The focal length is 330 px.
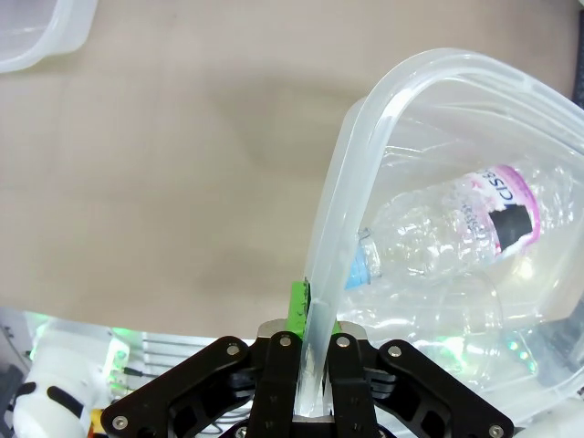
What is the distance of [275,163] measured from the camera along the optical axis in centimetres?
31.1

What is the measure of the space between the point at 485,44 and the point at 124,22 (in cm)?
38.9

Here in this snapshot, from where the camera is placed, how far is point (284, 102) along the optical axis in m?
0.292

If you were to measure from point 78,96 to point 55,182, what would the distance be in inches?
3.57

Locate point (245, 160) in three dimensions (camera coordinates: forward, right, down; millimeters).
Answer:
(305, -44, -60)

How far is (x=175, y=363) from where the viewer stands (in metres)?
0.551

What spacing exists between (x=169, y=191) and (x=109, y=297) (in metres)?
0.148

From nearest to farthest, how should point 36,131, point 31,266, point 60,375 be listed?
point 36,131 < point 31,266 < point 60,375

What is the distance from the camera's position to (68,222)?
11.36 inches

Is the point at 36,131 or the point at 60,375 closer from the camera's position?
the point at 36,131

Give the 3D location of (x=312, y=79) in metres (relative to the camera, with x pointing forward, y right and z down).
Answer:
(0.288, 0.019, -0.134)

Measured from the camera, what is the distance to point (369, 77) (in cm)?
29.7

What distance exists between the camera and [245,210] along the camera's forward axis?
0.323 meters

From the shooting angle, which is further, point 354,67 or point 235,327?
point 235,327

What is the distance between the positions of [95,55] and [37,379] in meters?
0.415

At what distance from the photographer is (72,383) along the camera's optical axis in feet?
1.150

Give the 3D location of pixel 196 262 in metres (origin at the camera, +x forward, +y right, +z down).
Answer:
(0.333, -0.099, 0.040)

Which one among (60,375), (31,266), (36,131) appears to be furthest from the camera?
(60,375)

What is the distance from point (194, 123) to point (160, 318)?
0.220m

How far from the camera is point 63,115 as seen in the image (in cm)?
25.0

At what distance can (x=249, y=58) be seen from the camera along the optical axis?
27.1 cm

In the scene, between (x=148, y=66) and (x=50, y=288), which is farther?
(x=50, y=288)

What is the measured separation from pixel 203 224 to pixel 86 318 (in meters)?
0.196
